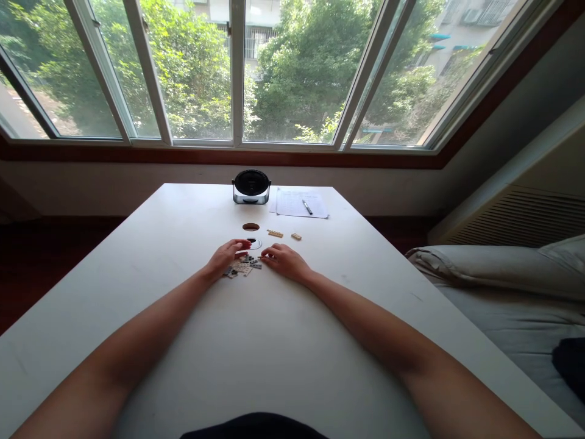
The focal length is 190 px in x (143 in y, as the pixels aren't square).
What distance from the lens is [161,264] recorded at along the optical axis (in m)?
0.444

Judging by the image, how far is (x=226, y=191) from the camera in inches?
35.86

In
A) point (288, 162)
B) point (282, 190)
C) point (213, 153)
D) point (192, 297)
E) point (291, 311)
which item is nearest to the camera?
point (192, 297)

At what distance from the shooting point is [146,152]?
3.784 ft

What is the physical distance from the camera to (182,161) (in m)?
1.319

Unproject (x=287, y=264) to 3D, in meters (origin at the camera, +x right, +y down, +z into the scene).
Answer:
(-0.018, 0.146, 0.471)

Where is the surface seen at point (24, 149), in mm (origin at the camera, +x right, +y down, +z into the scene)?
(-2054, -718, 1042)

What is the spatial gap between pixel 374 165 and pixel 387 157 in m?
0.101

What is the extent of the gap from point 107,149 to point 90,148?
0.439 feet

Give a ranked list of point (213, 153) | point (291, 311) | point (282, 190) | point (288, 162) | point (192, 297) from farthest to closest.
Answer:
point (288, 162)
point (213, 153)
point (282, 190)
point (291, 311)
point (192, 297)

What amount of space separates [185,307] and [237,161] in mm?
1307

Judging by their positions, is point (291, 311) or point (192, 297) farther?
point (291, 311)

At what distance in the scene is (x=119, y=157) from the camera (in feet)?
3.877

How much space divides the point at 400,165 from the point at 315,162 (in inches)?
30.39

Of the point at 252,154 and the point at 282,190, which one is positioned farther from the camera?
the point at 252,154

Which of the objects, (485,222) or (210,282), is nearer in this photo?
(210,282)

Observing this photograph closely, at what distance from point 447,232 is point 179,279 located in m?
2.337

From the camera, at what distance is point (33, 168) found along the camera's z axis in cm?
117.9

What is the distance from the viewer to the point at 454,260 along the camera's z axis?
115.5 cm

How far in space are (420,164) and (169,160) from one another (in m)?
2.033

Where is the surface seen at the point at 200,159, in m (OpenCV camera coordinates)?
(-0.686, -0.596, 1.290)

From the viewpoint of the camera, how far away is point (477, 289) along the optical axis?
1.102 meters

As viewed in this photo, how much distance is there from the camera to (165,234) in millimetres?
544
